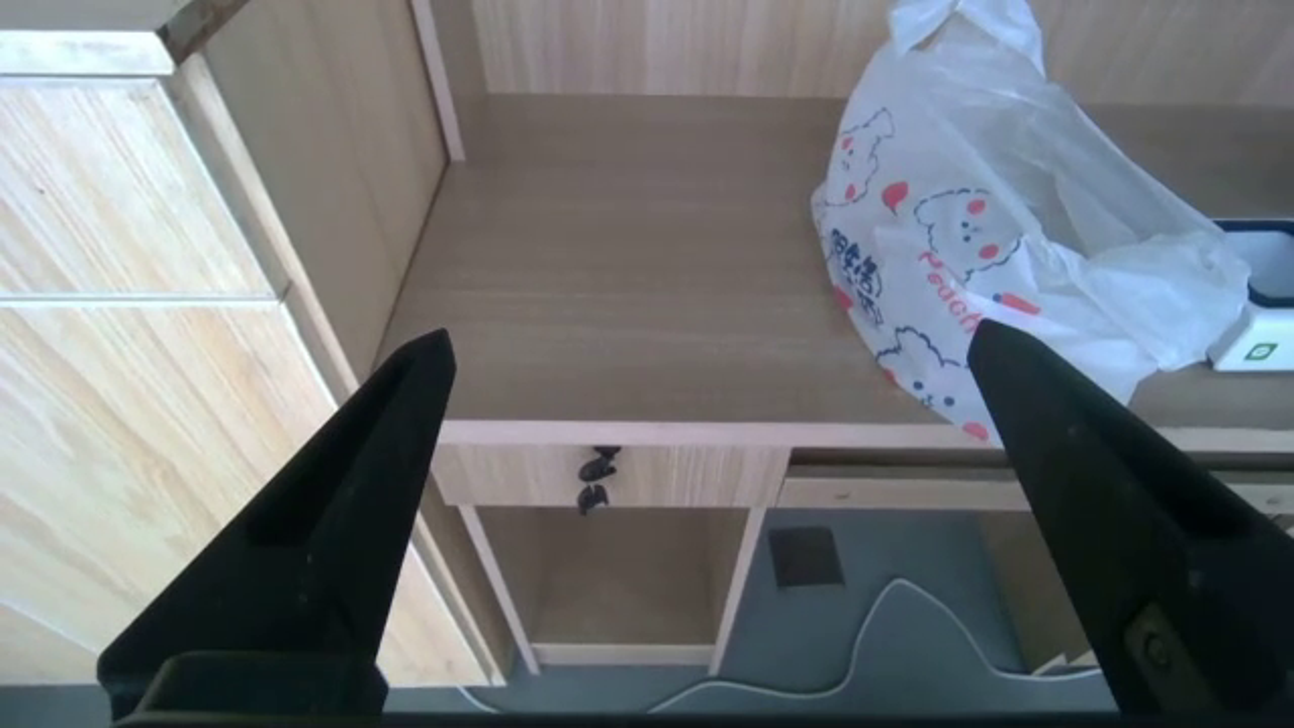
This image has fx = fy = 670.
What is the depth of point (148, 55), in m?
0.273
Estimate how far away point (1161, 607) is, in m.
0.080
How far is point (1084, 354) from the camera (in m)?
0.394
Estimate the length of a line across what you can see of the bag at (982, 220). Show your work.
Real size ~ 30.6 cm
Opposite edges: (863, 78), (1130, 395)
Size in pixels = sqrt((1130 - 863)**2 + (395 - 78)**2) = 414 px
